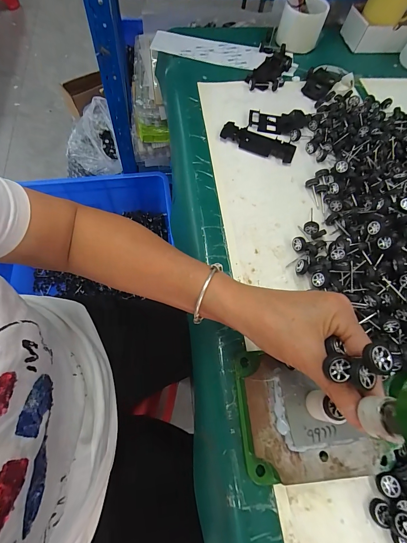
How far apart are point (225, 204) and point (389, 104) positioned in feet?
1.305

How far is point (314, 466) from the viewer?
0.284 meters

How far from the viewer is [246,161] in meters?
0.445

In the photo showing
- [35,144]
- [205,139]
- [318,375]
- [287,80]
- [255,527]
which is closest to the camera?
[318,375]

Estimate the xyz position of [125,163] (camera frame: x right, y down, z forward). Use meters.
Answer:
(-0.274, -0.385, 0.941)

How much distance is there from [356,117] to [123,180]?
2.441 ft

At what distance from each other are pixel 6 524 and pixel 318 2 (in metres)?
0.838

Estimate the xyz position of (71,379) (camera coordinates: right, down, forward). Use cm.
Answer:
(-15.6, 12.3, 34.5)

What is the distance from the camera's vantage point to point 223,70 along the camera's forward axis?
526 mm

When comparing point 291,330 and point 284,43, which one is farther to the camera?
point 284,43

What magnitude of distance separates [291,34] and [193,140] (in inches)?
13.26

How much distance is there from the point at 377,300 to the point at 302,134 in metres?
0.300

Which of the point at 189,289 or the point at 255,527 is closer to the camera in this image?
the point at 189,289

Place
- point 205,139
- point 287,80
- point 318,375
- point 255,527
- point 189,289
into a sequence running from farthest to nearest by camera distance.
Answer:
point 287,80
point 205,139
point 255,527
point 189,289
point 318,375

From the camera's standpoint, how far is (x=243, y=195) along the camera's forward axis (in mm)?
418

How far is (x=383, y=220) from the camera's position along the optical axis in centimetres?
35.6

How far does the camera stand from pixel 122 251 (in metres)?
0.282

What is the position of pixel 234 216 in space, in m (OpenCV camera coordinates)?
(0.045, -0.084, 0.405)

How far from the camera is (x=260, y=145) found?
46.0cm

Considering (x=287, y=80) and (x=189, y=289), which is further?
(x=287, y=80)

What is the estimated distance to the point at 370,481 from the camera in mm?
312

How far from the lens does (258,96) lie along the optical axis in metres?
0.500

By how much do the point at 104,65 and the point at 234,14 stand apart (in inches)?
17.81
